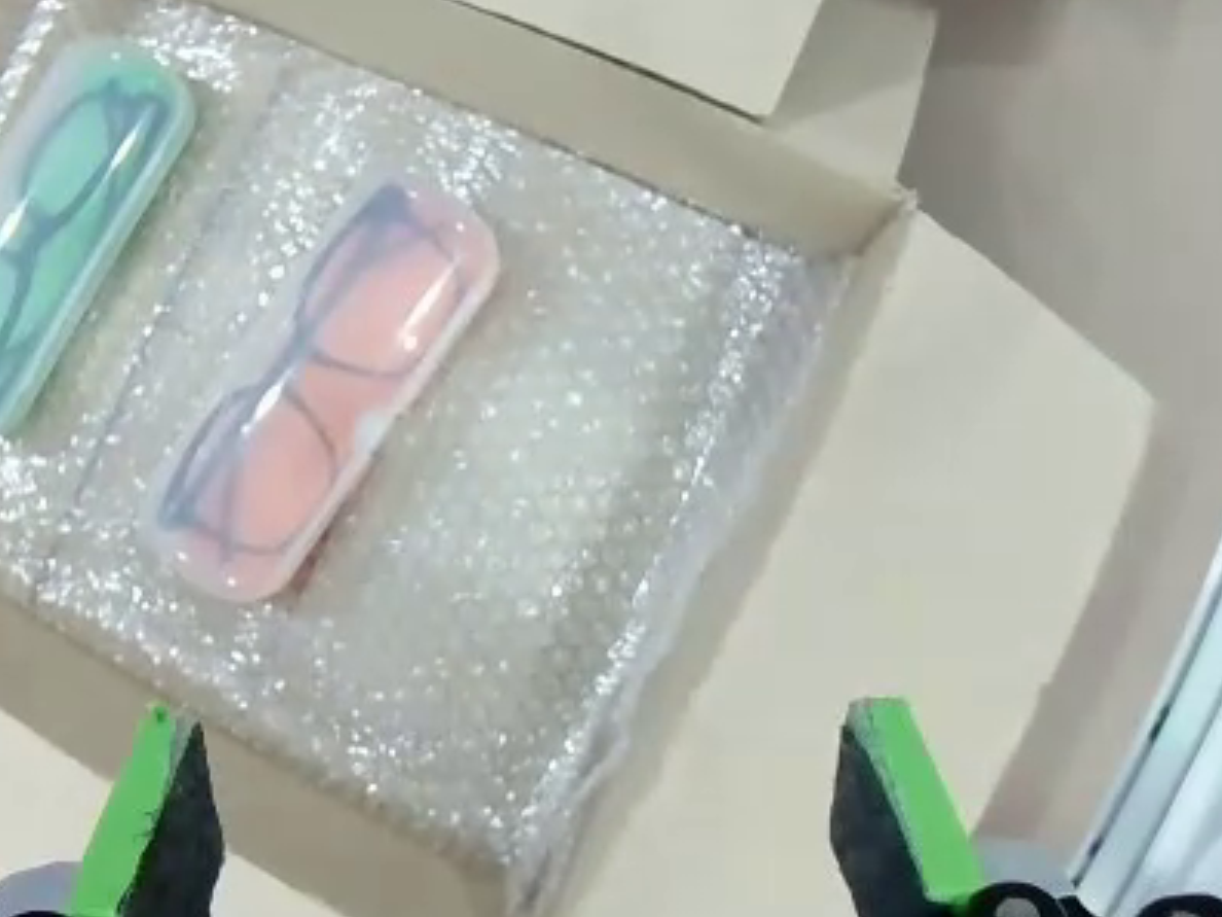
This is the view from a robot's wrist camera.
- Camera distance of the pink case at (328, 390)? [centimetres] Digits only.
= 40.9
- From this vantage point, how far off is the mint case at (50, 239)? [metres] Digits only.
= 0.424
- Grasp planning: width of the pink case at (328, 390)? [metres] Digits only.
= 0.053
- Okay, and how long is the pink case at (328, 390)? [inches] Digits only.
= 6.8
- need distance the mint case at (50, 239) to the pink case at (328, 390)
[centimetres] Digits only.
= 13.3
